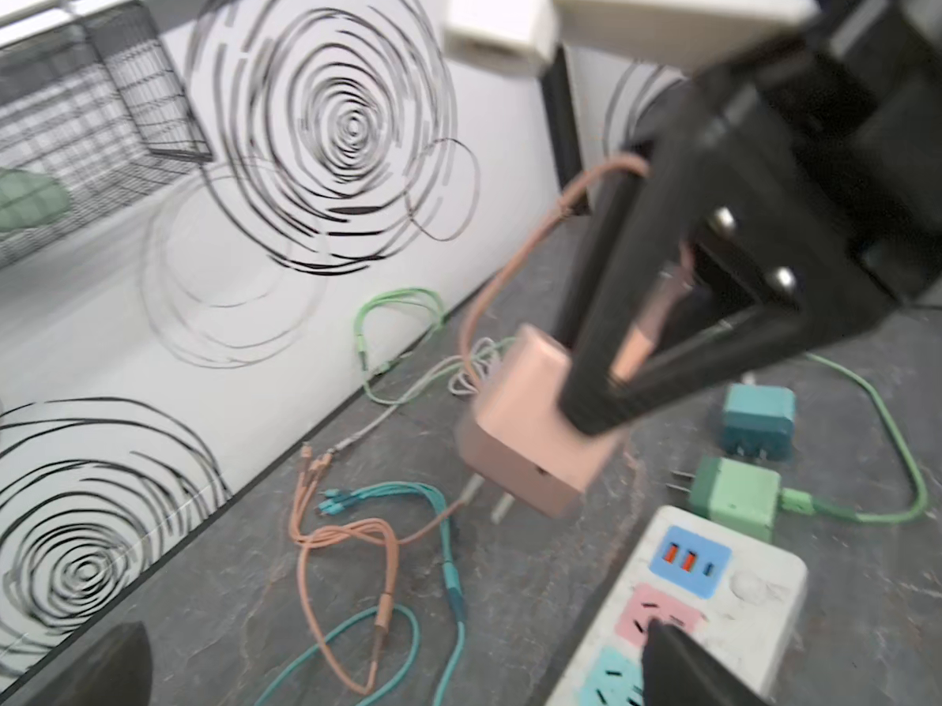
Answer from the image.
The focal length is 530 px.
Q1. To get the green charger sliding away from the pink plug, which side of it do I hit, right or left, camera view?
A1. left

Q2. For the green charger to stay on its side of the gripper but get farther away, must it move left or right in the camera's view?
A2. right

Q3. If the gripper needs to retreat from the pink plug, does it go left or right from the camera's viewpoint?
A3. left

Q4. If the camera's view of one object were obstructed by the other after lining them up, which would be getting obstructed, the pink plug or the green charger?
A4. the green charger

